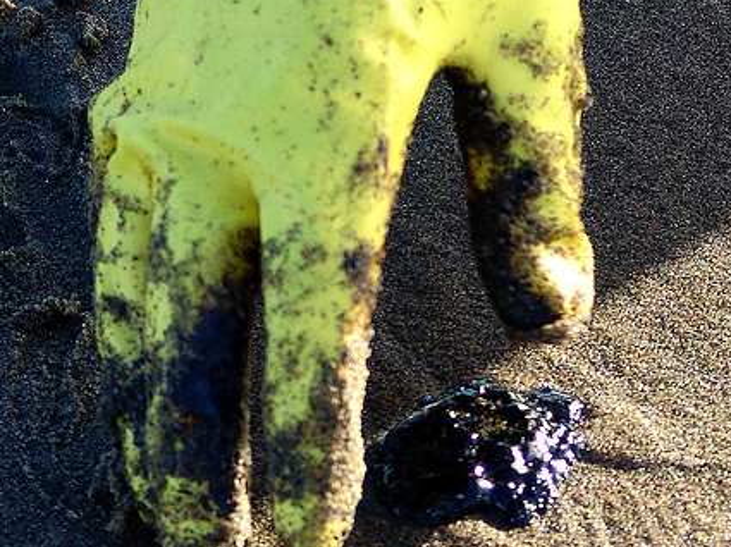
### Work out how long the crude oil lump is.
A: 8.4 inches
B: 3.0 inches
C: 5.0 inches
D: 1.8 inches
D

### what depth is the crude oil lump at
A: 65.2 inches
B: 13.7 inches
C: 141.9 inches
D: 29.9 inches
B

### Tell me the distance from the viewpoint to the glove finger at pixel (324, 343).
A: 8.1 inches
B: 12.0 inches
B

